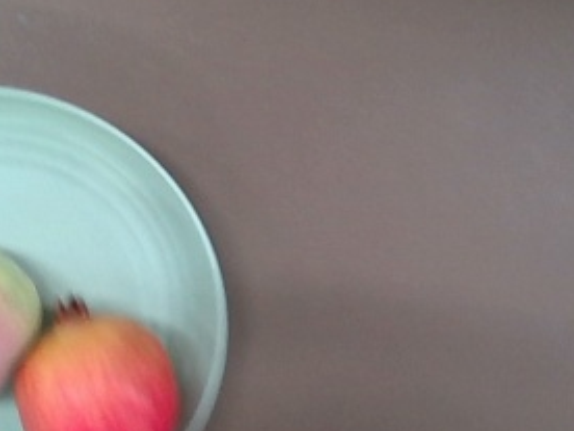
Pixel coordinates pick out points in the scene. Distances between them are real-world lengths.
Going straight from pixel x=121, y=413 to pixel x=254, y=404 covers 10.5 cm.
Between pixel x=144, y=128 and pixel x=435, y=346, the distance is 19.8 cm.
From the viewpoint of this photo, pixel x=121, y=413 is 34.2 cm away.
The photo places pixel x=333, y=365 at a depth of 43.8 cm.
